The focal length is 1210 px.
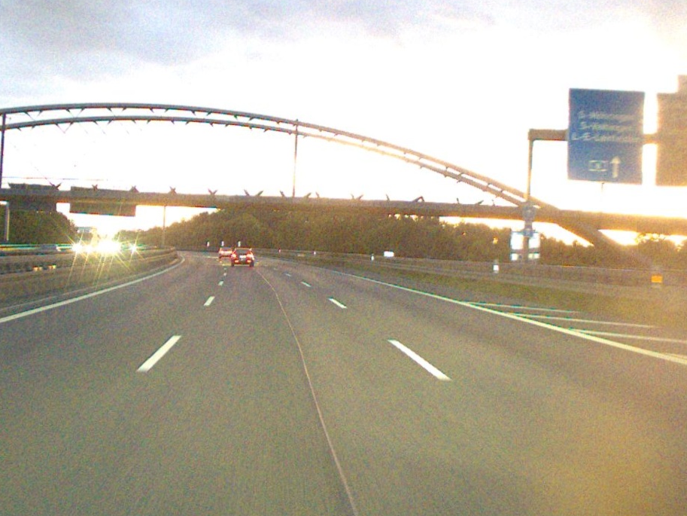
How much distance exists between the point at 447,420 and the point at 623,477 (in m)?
2.85

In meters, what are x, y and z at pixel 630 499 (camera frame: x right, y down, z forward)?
(1.79, 1.43, 7.62)

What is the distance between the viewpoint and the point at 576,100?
6425 centimetres

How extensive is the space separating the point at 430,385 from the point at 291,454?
515cm

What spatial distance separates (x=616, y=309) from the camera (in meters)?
31.5

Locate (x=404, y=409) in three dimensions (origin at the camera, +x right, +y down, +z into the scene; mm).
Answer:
(590, 1397, 11820)

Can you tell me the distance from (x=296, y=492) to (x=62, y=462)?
1.93 metres

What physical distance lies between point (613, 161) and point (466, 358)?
159 feet

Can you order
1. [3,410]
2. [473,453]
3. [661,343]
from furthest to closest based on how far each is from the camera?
1. [661,343]
2. [3,410]
3. [473,453]

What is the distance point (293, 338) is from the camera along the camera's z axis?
829 inches

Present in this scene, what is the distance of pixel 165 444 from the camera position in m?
9.64

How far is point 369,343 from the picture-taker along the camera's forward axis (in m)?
20.1

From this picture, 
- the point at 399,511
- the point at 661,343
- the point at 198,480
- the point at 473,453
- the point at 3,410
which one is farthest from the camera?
the point at 661,343

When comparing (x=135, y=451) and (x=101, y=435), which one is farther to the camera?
(x=101, y=435)

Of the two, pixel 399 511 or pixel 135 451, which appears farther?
pixel 135 451

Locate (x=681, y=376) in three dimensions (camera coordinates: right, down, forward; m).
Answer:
(4.24, 1.41, 15.38)

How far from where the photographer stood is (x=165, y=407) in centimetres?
1175

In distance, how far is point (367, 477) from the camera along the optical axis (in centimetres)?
831

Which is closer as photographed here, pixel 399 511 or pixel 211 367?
pixel 399 511

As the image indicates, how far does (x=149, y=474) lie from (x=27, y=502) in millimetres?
1134

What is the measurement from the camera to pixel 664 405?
12490mm

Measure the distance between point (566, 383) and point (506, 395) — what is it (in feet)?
5.45

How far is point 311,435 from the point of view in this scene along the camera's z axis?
10204 mm
